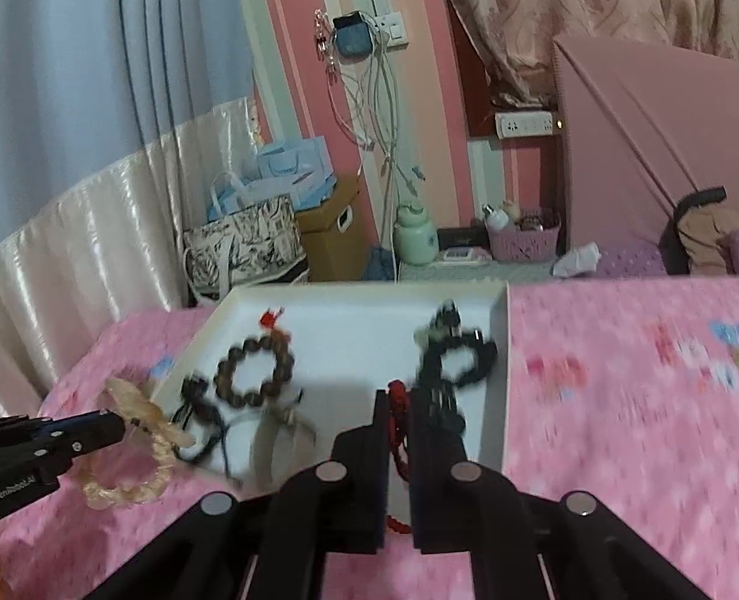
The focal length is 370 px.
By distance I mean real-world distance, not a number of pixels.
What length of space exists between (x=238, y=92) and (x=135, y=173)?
0.541 meters

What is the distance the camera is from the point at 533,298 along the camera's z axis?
364 mm

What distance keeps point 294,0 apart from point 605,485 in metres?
1.097

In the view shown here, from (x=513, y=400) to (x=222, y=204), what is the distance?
836mm

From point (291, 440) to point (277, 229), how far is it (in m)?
0.501

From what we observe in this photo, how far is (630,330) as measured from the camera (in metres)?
0.288

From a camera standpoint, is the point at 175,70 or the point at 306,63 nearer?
the point at 175,70

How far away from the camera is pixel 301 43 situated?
2.606ft

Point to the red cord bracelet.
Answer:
[398, 419]

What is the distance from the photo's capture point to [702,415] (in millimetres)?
197

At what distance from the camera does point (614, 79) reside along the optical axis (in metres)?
0.609

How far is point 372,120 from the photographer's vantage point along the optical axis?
898mm

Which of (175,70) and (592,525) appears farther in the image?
(175,70)

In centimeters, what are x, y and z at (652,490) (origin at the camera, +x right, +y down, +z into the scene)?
(19.3, 13.3, 17.7)

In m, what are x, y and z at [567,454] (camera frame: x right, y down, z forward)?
(0.142, 0.112, 0.226)

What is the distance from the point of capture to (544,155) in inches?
33.76

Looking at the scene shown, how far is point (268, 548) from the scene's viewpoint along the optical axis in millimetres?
55

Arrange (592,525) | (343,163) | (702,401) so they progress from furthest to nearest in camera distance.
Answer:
(343,163)
(702,401)
(592,525)
